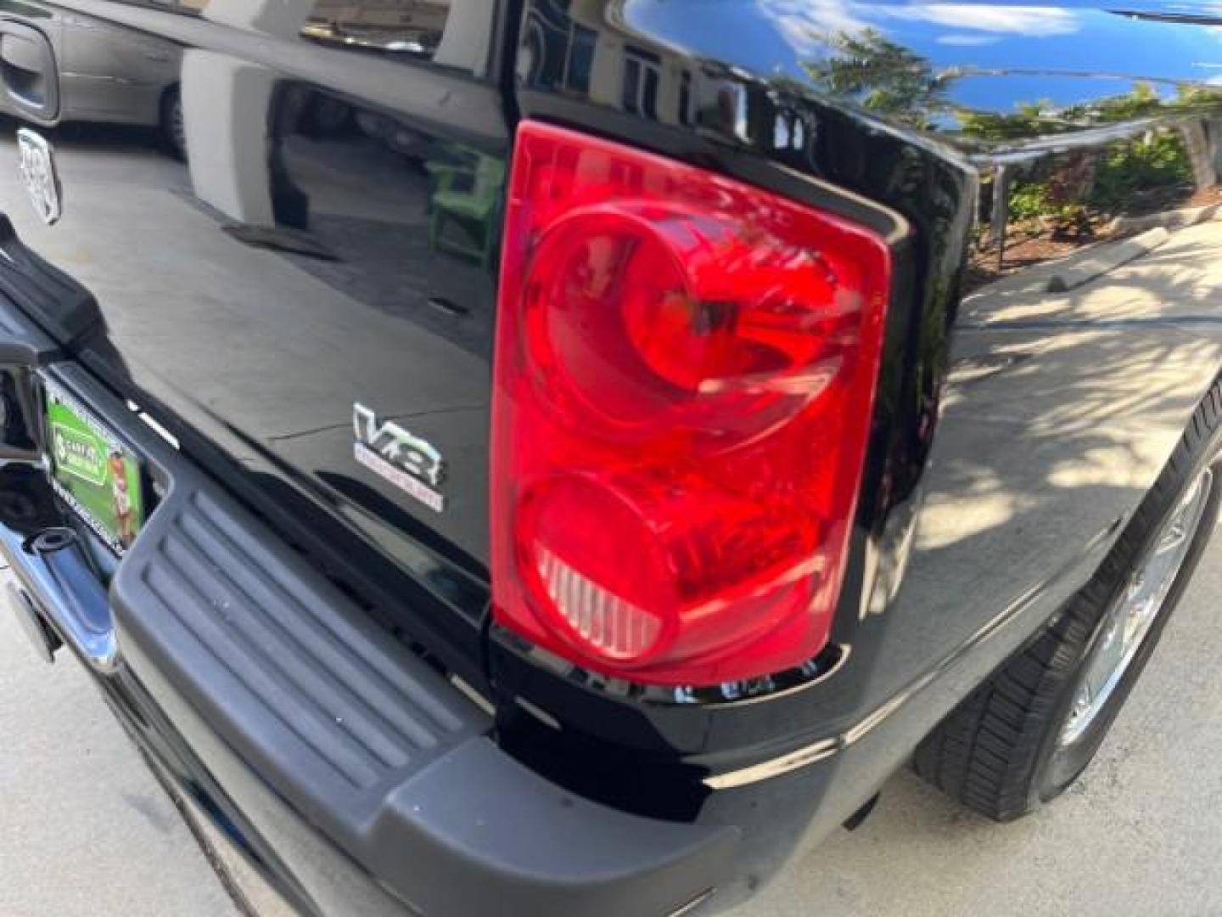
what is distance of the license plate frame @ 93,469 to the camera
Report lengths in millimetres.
1962 mm
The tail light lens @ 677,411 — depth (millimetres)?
1269 mm
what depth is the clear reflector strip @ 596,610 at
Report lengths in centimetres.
135.2 cm
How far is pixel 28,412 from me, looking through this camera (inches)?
83.1 in
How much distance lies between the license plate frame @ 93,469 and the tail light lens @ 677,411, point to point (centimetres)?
94.7 cm
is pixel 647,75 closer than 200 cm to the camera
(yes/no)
yes
